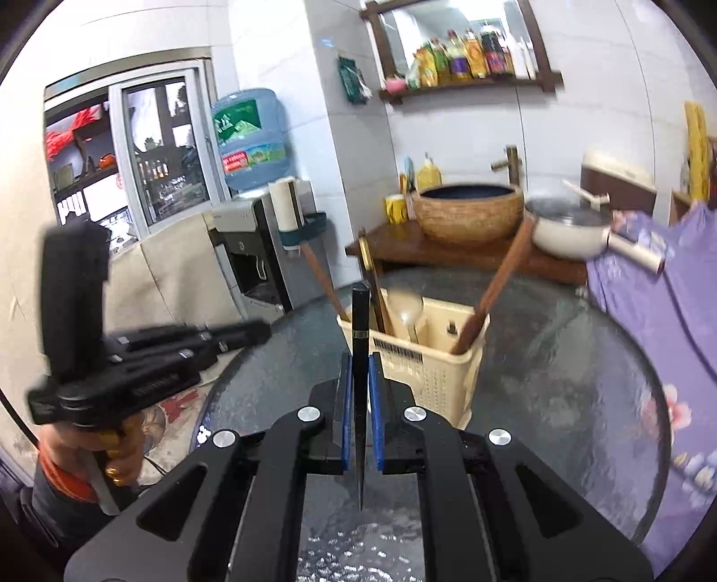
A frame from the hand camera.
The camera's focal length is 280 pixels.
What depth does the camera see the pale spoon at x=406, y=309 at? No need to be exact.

Approx. 10 inches

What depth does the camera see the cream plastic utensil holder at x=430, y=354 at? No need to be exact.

Approx. 9 inches

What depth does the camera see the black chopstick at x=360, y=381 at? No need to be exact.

Approx. 5 inches

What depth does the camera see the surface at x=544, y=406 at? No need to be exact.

Approx. 11 inches

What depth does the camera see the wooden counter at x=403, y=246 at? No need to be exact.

Approx. 35 inches

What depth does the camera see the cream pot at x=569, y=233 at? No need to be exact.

Approx. 21 inches

